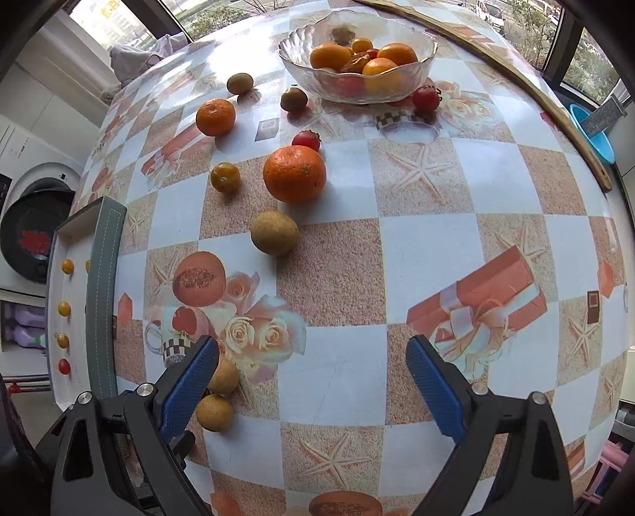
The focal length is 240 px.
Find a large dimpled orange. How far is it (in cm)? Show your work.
Position in the image: (295, 174)
Opposite edges: (262, 177), (326, 171)
Span in the image = sqrt((326 - 262)**2 + (177 - 171)**2) = 64 px
Real span ~ 3.7 cm
Depth = focal length * real span / span in the image = 240 * 3.7 / 64 = 13.9 cm
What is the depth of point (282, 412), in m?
0.135
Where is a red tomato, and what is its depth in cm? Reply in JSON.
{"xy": [426, 97], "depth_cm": 13.3}
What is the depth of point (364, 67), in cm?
13.5
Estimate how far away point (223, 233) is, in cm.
16.7
